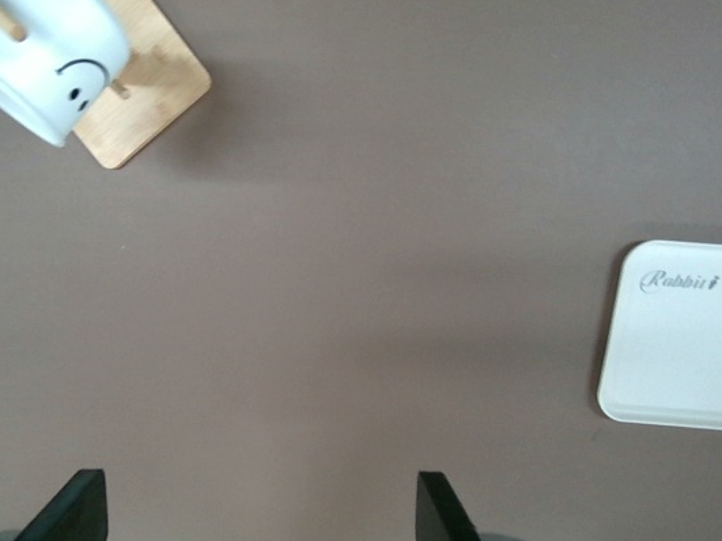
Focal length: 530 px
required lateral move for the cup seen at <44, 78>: left
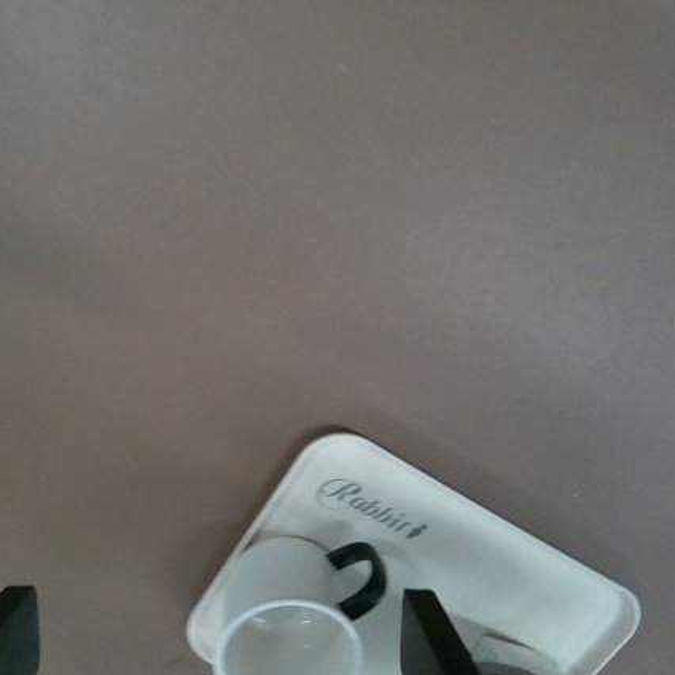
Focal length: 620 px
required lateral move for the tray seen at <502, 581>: right
